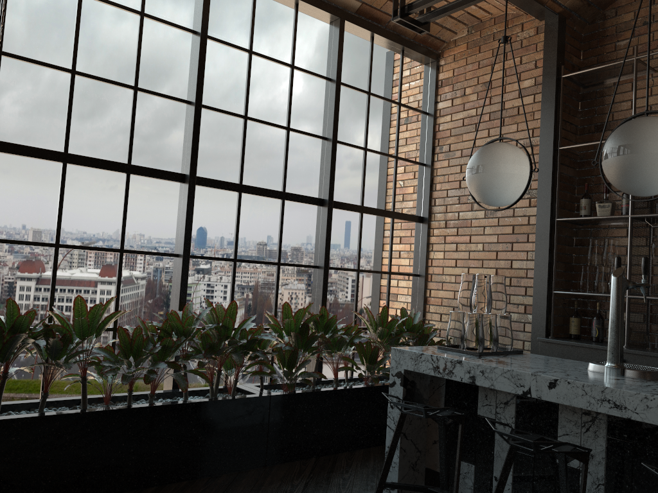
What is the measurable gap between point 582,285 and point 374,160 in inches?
79.3

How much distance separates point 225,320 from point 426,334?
1.86 meters

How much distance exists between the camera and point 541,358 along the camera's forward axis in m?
2.95

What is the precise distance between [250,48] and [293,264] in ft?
5.54

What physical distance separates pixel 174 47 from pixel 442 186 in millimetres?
2697

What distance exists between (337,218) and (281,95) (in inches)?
43.5

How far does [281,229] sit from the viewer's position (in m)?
4.46

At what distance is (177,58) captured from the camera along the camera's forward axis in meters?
3.94

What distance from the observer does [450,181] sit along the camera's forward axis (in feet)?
17.4

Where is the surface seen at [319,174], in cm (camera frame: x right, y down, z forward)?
(-8, -60, 471)

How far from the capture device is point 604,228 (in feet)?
15.0

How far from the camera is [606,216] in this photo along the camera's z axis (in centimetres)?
418

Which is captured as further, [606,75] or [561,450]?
[606,75]

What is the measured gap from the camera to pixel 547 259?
4.46 meters

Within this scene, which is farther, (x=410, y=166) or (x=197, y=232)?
(x=410, y=166)

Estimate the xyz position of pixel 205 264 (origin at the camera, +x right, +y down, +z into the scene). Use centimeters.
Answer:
(-88, 13, 406)

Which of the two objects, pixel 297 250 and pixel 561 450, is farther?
pixel 297 250

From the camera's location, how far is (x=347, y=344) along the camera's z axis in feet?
14.1

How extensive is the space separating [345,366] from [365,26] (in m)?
2.89

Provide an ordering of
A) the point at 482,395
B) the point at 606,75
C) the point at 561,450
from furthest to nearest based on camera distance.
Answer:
the point at 606,75
the point at 482,395
the point at 561,450

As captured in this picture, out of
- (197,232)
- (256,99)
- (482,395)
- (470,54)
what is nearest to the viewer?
(482,395)

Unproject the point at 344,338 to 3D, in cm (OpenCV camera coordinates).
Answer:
(11, 67, 414)

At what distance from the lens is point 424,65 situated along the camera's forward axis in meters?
5.54
